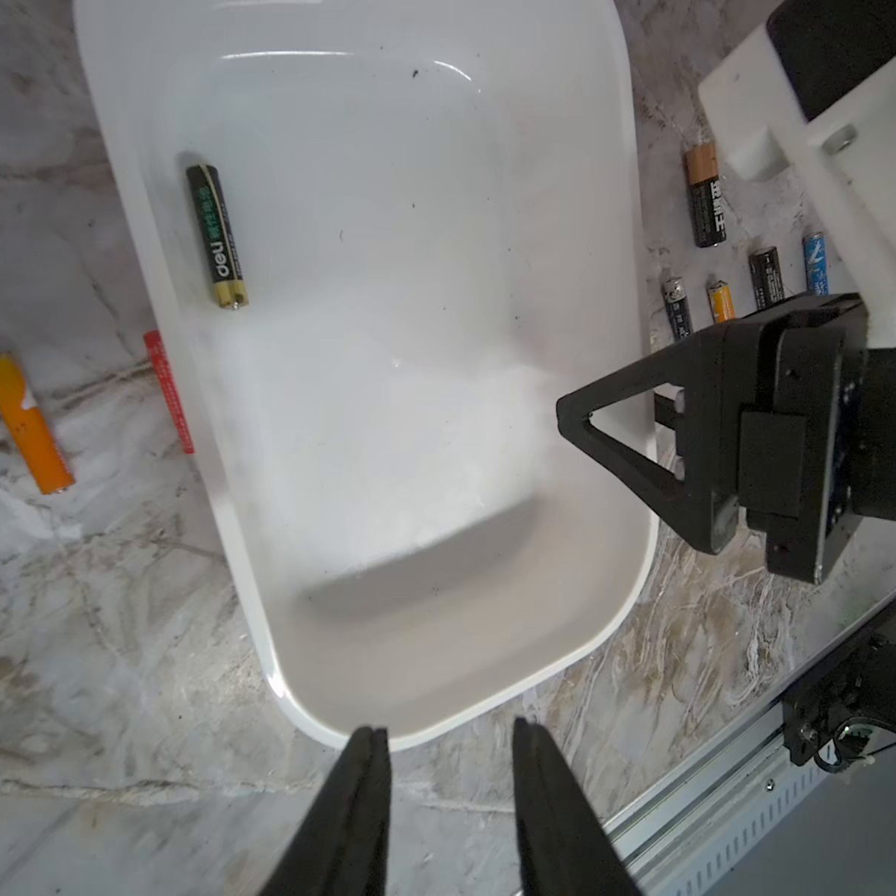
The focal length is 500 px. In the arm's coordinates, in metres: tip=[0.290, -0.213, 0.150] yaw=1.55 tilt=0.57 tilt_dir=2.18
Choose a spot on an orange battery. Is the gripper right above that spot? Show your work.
Orange battery: at (7, 387)
Going straight down, the gripper lands at: (307, 547)
Gap right in the image ≈ -0.092 m
Gap up in the image ≈ 0.065 m
Image right, in the arm's axes = (cos(yaw), sin(yaw)) = (cos(1.55), sin(1.55)) = (0.021, 1.000)
Image up, in the arm's axes = (-sin(yaw), cos(yaw)) = (-1.000, 0.021)
Move = gap right × image right + gap up × image up = -0.092 × (0.021, 1.000) + 0.065 × (-1.000, 0.021) = (-0.067, -0.091) m
Goal = tip + move = (0.290, -0.213) + (-0.067, -0.091) = (0.223, -0.304) m
Length of the move = √((-0.067)² + (-0.091)²) = 0.113 m
Lined up (within 0.02 m)? 0.113 ≥ 0.02, so no
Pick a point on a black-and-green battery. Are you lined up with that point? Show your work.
Black-and-green battery: at (206, 197)
Going straight down, the gripper lands at: (307, 547)
Gap right in the image ≈ -0.031 m
Gap up in the image ≈ 0.126 m
Image right, in the arm's axes = (cos(yaw), sin(yaw)) = (cos(1.55), sin(1.55)) = (0.021, 1.000)
Image up, in the arm's axes = (-sin(yaw), cos(yaw)) = (-1.000, 0.021)
Move = gap right × image right + gap up × image up = -0.031 × (0.021, 1.000) + 0.126 × (-1.000, 0.021) = (-0.127, -0.028) m
Goal = tip + move = (0.290, -0.213) + (-0.127, -0.028) = (0.163, -0.241) m
Length of the move = √((-0.127)² + (-0.028)²) = 0.130 m
Lined up (within 0.02 m)? 0.130 ≥ 0.02, so no
